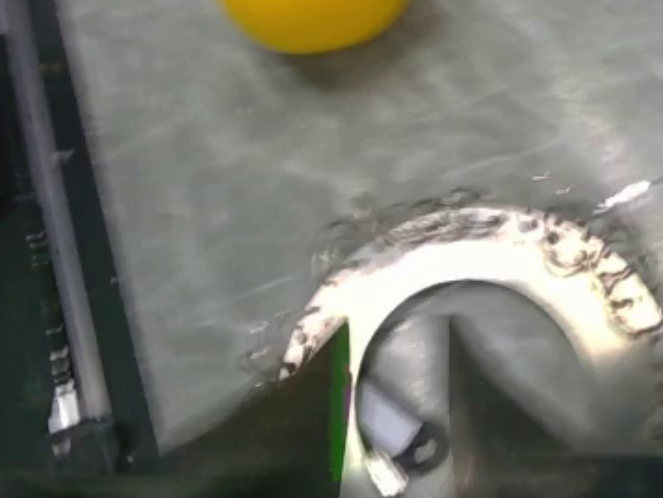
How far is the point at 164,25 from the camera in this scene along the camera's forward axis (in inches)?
15.02

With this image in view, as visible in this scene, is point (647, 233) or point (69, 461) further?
point (69, 461)

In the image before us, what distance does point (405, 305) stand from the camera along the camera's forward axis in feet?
0.900

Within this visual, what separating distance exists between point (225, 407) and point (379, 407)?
0.067 metres

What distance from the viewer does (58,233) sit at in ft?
1.214

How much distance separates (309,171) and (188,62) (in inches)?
3.89

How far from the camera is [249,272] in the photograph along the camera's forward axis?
1.024ft

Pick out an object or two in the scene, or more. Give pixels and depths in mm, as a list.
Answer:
- black key (409, 441): 257 mm

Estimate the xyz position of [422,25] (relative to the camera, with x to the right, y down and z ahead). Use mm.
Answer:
(39, -96, 310)

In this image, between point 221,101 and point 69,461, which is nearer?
point 69,461

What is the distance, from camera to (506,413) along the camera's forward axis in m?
0.092

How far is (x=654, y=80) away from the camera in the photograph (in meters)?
0.257

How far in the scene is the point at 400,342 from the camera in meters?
0.271

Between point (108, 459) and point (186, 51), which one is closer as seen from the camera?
point (108, 459)

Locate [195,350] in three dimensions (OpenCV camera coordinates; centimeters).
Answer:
(-5.5, 4.2, 31.3)

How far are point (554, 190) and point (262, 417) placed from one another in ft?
0.641

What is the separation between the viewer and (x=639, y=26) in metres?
0.265

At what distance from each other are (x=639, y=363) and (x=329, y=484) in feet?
0.497
